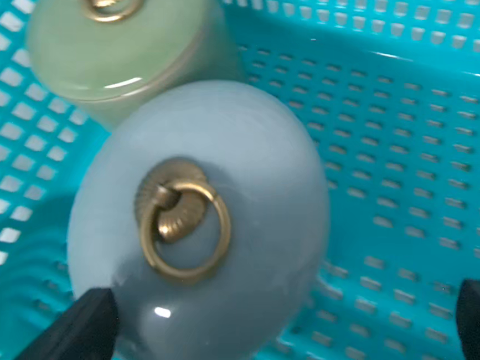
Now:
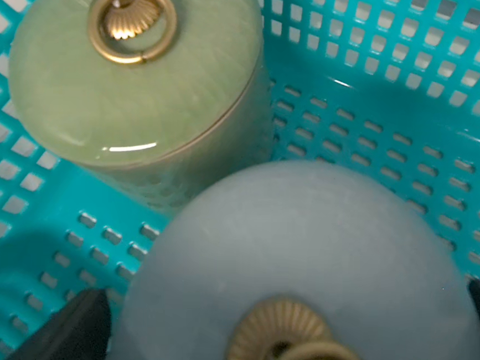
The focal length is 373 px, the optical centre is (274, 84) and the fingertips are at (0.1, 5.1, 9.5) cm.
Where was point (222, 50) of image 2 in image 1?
[179, 2]
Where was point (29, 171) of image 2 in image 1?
[53, 145]
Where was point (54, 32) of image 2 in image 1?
[56, 10]
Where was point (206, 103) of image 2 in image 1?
[171, 42]
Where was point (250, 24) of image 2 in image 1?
out of view
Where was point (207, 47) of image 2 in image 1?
[168, 2]
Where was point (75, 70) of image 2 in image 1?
[73, 32]
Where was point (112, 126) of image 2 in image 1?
[104, 69]
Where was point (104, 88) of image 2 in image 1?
[95, 42]
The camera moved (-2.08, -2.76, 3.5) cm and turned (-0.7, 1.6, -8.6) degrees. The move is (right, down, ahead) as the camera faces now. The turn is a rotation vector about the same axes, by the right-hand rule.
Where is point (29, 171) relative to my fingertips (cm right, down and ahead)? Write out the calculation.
In image 1: (53, 145)
Lens distortion: small
With the camera's turn undone = (53, 145) rotated by (0.7, -1.6, 8.6) degrees = (33, 106)
Disparity in y = 106 - 171 = -65 px
Pixels from centre = 106 - 84 = 22 px
Depth = (focal length · move down - pixels from centre · move ahead) / disparity = (373 · (-2.76) - 22 · 3.5) / (-65) = (-1029.48 - 77) / (-65) = -1106.48 / (-65) = 17.0 cm
Right of the camera ≈ -11.2 cm
Down from the camera ≈ 3.7 cm
From the fingertips = (right, down, depth) - fingertips = (-11.2, 3.7, 17.0) - (0.1, 5.1, 9.5) = (-11.3, -1.4, 7.5) cm
Is that point where the fingertips would close? no
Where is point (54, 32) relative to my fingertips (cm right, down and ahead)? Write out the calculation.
In image 1: (56, 10)
Lens distortion: small
With the camera's turn undone = (56, 10) rotated by (0.7, -1.6, 8.6) degrees = (55, -29)
Disparity in y = -29 - 32 = -61 px
Pixels from centre = -29 - 84 = -113 px
Depth = (focal length · move down - pixels from centre · move ahead) / disparity = (373 · (-2.76) - (-113) · 3.5) / (-61) = (-1029.48 - (-395.5)) / (-61) = -633.98 / (-61) = 10.4 cm
Right of the camera = (x - centre x) · depth / focal length = (54 - 274) · 10.4 / 373 = -6.1 cm
Down from the camera = (y - centre y) · depth / focal length = (32 - 84) · 10.4 / 373 = -1.4 cm
From the fingertips = (right, down, depth) - fingertips = (-6.1, -1.4, 10.4) - (0.1, 5.1, 9.5) = (-6.2, -6.5, 0.9) cm
Is that point where the fingertips would close? no
